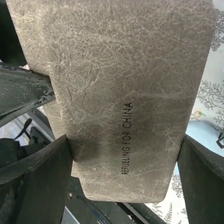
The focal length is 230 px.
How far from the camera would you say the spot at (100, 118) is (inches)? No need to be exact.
around 5 inches
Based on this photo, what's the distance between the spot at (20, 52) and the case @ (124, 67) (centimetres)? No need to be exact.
around 13 centimetres
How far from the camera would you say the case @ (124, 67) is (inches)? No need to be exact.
around 4 inches
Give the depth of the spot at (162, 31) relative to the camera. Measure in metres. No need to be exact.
around 0.08 metres
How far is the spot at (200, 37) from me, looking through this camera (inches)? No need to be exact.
around 3 inches
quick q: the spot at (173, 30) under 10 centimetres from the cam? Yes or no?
yes
